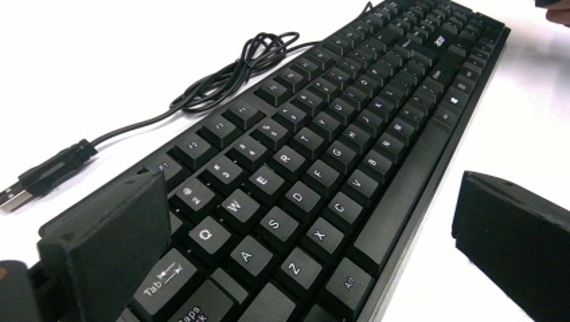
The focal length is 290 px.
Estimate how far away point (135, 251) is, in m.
0.07
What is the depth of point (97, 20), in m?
0.25
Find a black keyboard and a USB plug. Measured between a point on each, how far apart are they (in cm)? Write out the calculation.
Black keyboard: at (303, 172), depth ≈ 15.8 cm
USB plug: at (42, 177), depth ≈ 14.1 cm
Offset across the image ≈ 12.8 cm
Depth offset = 15.8 - 14.1 = 1.7 cm
Total distance = sqrt(offset across the image^2 + depth offset^2) = sqrt(12.8^2 + 1.7^2) = 12.9 cm
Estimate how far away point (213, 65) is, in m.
0.23
